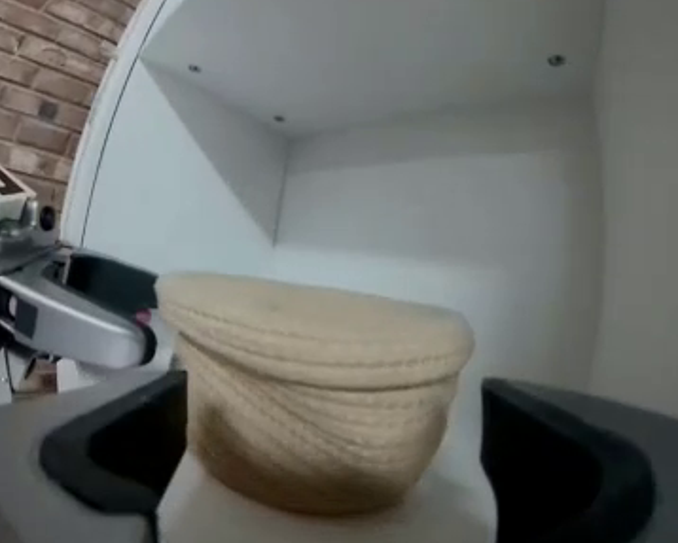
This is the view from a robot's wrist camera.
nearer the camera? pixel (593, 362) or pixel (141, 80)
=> pixel (593, 362)
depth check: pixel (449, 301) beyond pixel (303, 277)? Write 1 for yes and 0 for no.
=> 0
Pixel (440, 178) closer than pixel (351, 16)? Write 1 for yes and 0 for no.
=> 0
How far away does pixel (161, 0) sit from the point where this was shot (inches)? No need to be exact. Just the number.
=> 8
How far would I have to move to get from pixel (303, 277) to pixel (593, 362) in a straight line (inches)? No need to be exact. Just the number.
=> 13
